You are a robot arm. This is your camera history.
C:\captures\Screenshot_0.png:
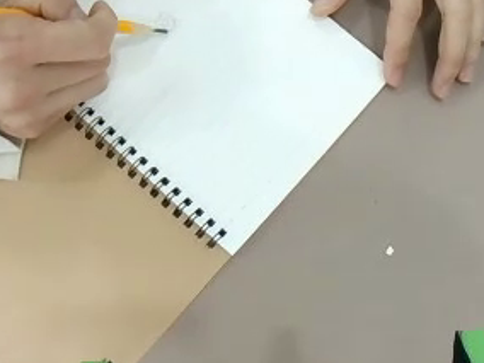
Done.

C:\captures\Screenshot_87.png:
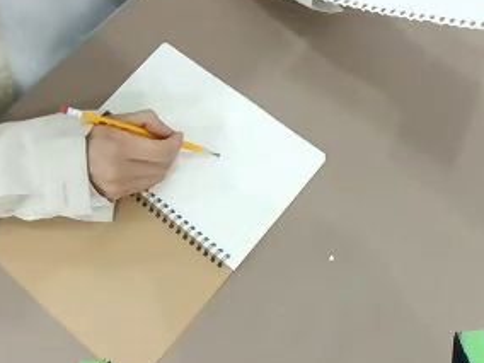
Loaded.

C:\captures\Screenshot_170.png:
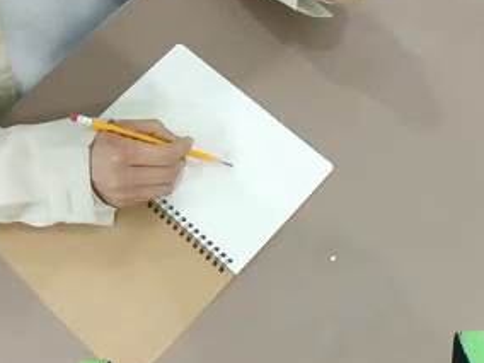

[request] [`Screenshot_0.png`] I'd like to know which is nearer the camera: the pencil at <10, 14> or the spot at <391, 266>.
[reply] pencil at <10, 14>
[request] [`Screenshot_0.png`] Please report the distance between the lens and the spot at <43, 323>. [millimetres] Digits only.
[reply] 328
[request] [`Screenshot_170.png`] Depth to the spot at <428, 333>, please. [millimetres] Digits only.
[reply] 535
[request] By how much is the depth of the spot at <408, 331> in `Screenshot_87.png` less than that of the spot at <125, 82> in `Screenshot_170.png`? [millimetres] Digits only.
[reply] 82
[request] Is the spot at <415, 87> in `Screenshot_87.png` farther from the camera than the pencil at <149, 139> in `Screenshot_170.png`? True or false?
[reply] true
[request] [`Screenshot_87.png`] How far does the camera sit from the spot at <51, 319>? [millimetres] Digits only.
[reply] 544
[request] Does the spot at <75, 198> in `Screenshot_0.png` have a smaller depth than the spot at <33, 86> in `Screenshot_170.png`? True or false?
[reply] true
